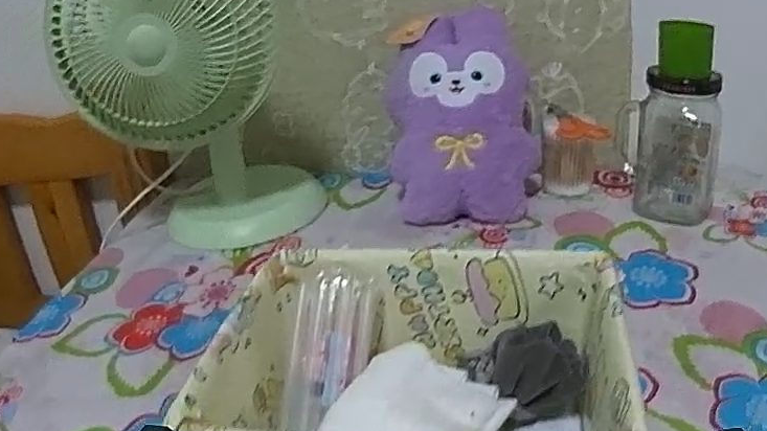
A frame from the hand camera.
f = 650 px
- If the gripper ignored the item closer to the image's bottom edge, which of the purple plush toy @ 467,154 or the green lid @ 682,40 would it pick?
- The green lid.
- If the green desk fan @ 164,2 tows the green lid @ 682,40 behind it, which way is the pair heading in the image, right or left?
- Left.
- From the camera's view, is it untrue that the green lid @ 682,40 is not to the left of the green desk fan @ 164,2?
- No.
